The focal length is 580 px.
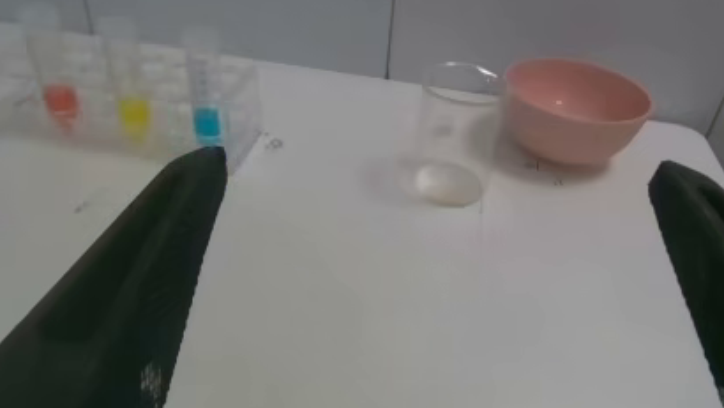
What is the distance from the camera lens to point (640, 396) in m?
0.357

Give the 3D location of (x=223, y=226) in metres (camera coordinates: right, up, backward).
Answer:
(-0.112, -0.019, -0.473)

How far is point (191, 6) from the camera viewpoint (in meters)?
0.712

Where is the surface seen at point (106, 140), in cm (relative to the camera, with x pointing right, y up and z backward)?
(-24.4, 6.1, -55.9)

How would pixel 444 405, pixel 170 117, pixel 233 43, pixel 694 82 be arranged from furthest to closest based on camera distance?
1. pixel 233 43
2. pixel 694 82
3. pixel 170 117
4. pixel 444 405

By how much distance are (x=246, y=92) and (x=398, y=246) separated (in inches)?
8.52

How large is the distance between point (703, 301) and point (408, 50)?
623mm

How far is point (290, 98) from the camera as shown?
656 mm

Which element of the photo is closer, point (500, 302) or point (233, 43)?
point (500, 302)

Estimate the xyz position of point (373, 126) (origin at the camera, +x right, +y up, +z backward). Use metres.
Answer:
(0.013, 0.083, -0.614)

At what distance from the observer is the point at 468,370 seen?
0.369 metres

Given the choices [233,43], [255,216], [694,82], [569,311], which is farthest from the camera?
[233,43]

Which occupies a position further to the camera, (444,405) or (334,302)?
(334,302)

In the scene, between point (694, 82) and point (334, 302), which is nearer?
point (334, 302)

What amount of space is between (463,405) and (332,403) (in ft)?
0.261

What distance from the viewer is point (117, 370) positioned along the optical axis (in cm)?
7.8

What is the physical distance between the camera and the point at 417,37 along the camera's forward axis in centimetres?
67.6

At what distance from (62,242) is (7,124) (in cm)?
20.5

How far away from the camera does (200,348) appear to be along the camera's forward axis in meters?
0.376

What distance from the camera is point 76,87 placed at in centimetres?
53.5

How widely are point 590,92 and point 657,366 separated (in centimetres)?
32.8

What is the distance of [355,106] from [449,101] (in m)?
0.215

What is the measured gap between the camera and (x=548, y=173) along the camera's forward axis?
558 millimetres
